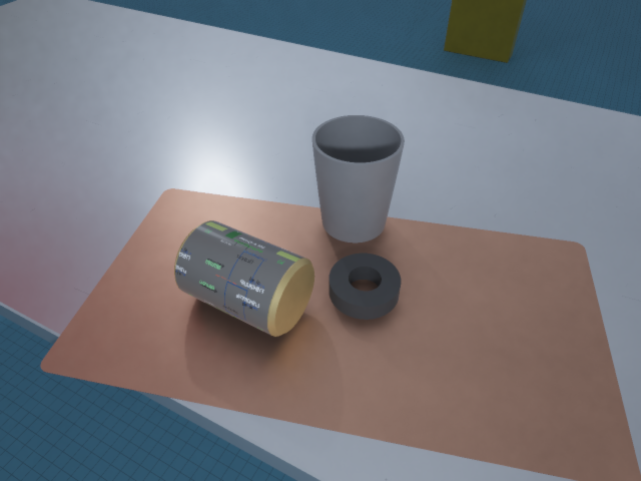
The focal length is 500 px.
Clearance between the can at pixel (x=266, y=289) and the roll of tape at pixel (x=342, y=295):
1.7 cm
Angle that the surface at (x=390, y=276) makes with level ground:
0 degrees
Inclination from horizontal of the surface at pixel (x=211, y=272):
48 degrees
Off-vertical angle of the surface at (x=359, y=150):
5 degrees
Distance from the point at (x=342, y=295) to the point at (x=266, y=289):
8.6 cm
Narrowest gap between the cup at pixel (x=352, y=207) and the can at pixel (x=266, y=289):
7.9 cm
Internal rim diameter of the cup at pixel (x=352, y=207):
8.5 cm
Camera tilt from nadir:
47 degrees
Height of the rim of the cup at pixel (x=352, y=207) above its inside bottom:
10.7 cm
